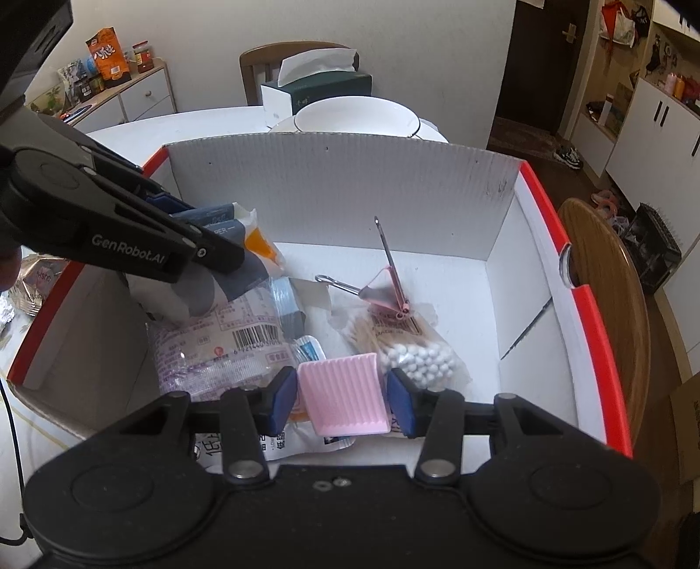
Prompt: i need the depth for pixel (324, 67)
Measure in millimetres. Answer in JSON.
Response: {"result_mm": 393}

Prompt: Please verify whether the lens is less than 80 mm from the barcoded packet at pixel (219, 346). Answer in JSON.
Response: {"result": false}

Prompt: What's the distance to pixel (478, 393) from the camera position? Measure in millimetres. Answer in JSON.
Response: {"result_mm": 207}

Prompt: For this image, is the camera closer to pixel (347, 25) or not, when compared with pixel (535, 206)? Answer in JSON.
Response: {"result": false}

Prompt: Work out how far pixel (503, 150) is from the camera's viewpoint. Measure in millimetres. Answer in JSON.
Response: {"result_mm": 1942}

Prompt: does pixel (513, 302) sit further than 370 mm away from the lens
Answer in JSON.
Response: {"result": false}

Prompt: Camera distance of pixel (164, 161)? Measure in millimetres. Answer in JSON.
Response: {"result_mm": 215}

